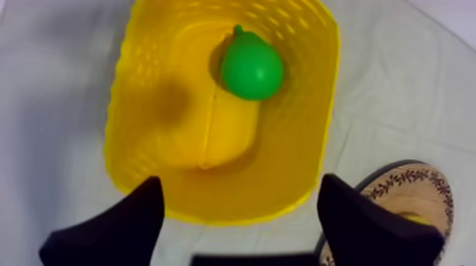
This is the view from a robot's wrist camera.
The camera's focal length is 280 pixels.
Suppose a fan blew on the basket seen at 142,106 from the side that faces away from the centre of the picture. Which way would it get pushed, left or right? right
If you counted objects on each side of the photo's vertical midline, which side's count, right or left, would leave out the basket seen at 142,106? right
